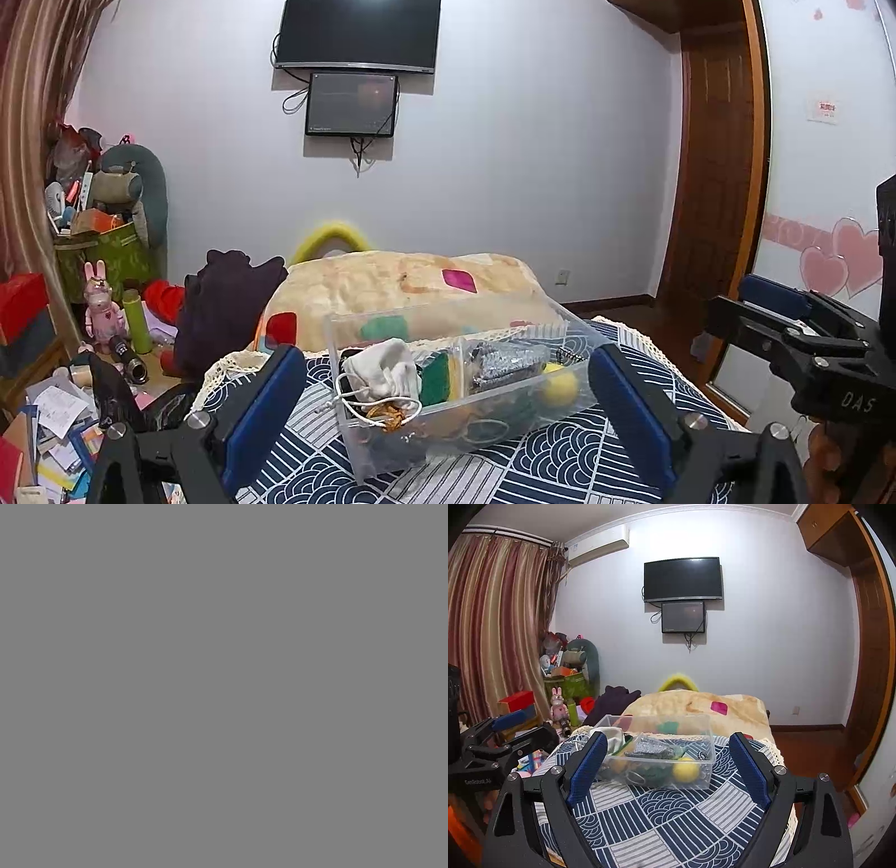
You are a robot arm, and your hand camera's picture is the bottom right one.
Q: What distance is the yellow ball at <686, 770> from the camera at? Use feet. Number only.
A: 0.8
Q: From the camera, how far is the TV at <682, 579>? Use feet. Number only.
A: 4.3
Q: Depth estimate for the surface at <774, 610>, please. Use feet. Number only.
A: 4.1
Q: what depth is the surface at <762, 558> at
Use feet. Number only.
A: 3.6
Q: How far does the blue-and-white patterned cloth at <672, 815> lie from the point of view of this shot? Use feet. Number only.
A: 0.7
